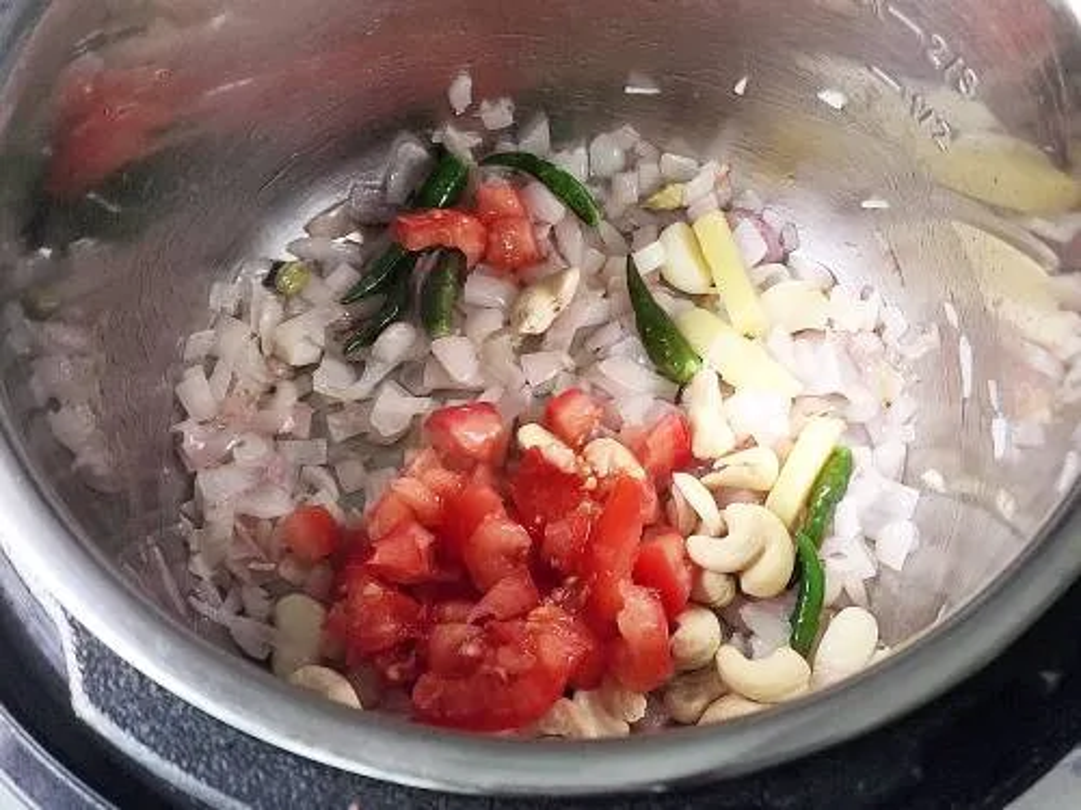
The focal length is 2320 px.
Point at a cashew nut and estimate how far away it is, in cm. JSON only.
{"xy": [764, 675], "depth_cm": 55.9}
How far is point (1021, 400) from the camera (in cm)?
56.2
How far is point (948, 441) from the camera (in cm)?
60.2
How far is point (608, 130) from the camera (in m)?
0.67
